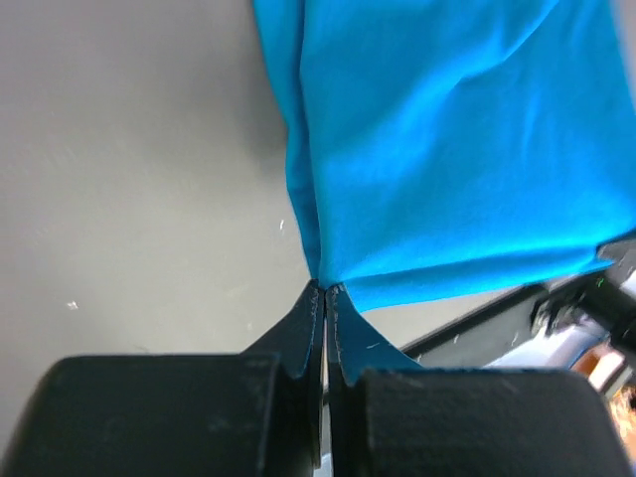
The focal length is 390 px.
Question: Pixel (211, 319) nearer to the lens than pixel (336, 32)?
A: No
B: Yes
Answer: A: No

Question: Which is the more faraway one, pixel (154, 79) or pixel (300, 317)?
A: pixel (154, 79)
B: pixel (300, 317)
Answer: A: pixel (154, 79)

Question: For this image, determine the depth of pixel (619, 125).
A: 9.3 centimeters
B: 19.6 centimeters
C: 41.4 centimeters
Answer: B: 19.6 centimeters

